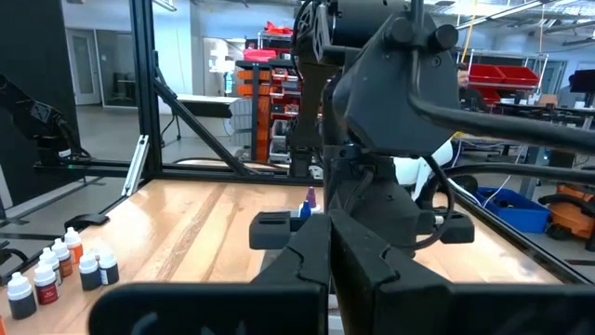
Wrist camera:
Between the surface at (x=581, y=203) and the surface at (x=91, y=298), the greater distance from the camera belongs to the surface at (x=581, y=203).
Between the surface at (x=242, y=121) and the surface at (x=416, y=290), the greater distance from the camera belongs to the surface at (x=242, y=121).
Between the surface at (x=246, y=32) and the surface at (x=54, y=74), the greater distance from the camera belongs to the surface at (x=246, y=32).
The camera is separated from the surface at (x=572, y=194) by 229 cm.
